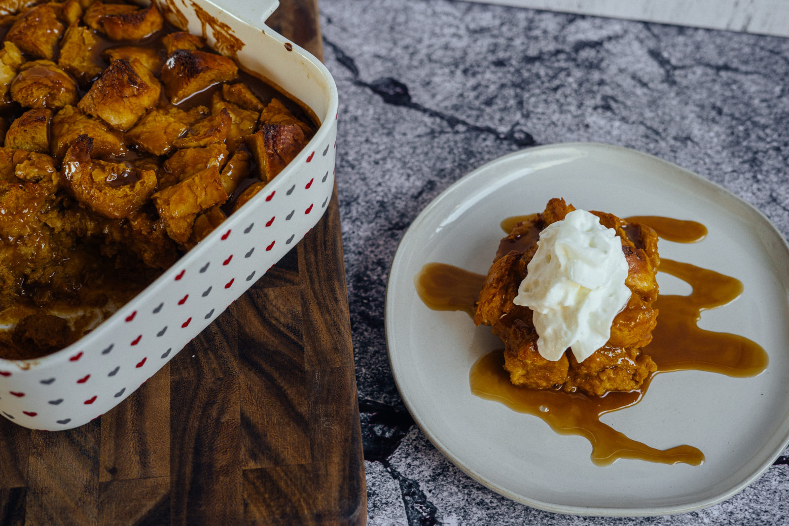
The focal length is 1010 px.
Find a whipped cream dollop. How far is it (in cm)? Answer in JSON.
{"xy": [574, 285], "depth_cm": 45.5}
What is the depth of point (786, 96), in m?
0.655
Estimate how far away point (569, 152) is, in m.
0.570
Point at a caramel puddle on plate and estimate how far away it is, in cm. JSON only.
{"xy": [663, 348], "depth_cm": 50.4}
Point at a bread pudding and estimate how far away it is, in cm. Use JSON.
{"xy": [623, 330], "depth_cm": 46.7}
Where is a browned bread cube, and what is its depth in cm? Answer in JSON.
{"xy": [106, 182], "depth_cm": 46.5}
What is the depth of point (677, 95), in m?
0.652
